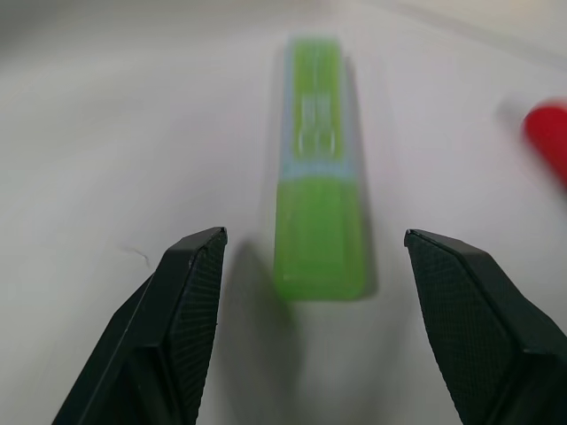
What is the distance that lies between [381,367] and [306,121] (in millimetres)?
81

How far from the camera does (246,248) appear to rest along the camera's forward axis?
107 mm

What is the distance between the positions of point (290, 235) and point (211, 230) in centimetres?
2.3

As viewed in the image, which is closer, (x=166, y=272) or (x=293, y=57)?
(x=166, y=272)

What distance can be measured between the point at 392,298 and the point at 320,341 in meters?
0.023

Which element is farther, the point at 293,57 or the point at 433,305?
the point at 293,57

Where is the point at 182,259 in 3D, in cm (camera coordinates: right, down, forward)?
(-2.0, 1.0, 7.4)

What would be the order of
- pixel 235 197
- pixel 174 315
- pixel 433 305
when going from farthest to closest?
pixel 235 197
pixel 433 305
pixel 174 315

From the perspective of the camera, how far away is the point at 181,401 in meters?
0.064

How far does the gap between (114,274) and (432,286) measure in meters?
0.087

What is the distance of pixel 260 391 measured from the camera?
87 millimetres

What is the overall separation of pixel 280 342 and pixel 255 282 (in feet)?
0.059

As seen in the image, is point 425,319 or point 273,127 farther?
point 273,127

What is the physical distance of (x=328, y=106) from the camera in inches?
4.99

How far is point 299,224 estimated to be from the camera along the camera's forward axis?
4.02 inches

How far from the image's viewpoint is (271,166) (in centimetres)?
12.3

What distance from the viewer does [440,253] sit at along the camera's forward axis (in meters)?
0.083

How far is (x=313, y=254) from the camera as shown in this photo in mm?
97

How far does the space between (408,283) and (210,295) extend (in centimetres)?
5.5

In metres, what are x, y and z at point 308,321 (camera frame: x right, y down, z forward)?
(0.008, 0.030, 0.096)

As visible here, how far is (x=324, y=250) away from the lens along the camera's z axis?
0.098m

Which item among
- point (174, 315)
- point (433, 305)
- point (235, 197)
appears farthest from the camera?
point (235, 197)

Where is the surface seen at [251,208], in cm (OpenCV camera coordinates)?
(-0.9, -0.1, 11.3)
